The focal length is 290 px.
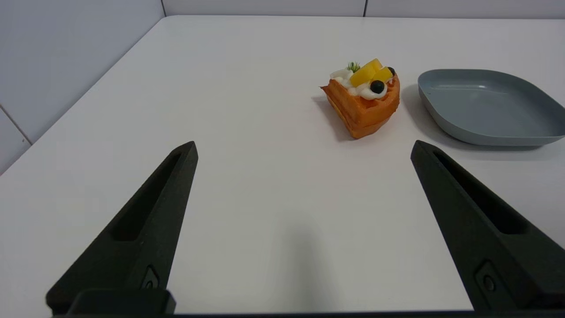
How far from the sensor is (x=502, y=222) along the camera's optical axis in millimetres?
80

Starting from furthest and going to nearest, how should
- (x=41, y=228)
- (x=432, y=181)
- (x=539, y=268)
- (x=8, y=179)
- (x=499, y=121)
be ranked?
(x=499, y=121) > (x=8, y=179) > (x=41, y=228) > (x=432, y=181) > (x=539, y=268)

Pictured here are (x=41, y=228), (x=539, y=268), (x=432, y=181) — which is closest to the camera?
(x=539, y=268)

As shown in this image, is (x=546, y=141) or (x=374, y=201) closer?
(x=374, y=201)

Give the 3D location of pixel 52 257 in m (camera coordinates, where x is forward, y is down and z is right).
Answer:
(0.191, 0.064, -0.159)

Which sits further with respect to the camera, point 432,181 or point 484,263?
point 432,181

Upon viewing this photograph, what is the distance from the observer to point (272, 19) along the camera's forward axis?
1.863 feet

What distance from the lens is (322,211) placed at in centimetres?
22.2

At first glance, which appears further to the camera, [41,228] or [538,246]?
[41,228]

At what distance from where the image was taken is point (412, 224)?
212 millimetres

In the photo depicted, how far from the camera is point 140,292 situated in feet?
0.191

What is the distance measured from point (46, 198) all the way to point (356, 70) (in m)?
0.304

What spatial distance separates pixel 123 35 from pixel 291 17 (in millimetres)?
317

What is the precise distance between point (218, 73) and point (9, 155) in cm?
24.0

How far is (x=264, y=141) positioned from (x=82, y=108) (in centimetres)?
22.5

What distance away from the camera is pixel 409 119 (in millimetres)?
314

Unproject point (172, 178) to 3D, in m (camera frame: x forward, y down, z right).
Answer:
(0.095, 0.005, -0.038)

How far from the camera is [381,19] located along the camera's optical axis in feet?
1.874

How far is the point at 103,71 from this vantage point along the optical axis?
0.392 m

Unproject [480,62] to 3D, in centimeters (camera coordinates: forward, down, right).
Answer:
(42.4, -15.2, 29.1)

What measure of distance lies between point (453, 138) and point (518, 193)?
7.7cm

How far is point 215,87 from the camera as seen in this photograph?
0.367 metres

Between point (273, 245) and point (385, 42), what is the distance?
1.396ft
